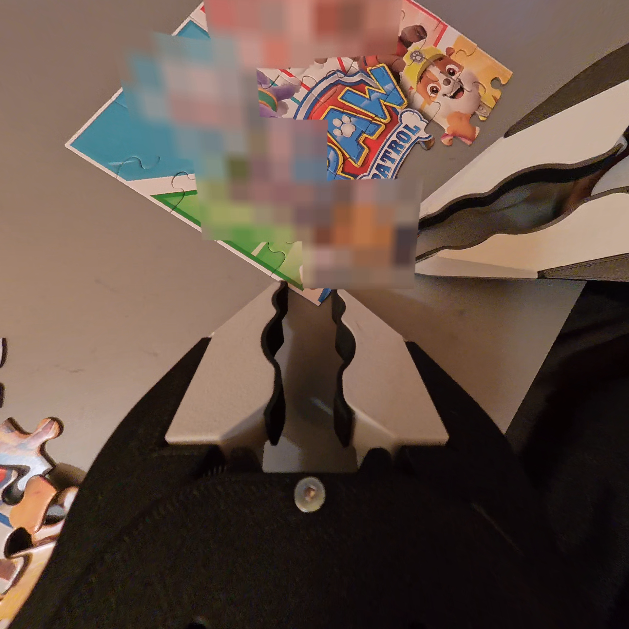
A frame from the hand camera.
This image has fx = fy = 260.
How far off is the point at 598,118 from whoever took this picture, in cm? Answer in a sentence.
The point at 598,118 is at a depth of 10.7 centimetres.
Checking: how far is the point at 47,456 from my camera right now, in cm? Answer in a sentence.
From where the picture was taken, the point at 47,456 is about 12.6 centimetres away.
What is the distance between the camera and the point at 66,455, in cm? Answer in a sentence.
From the viewpoint of this photo, the point at 66,455 is 12.7 centimetres away.
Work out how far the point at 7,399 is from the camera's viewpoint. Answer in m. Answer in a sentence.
The distance from the camera to the point at 7,399 is 0.127 metres.
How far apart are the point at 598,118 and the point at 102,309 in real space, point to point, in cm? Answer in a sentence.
The point at 598,118 and the point at 102,309 are 24.1 centimetres apart.
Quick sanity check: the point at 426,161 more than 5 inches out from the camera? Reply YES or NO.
YES.
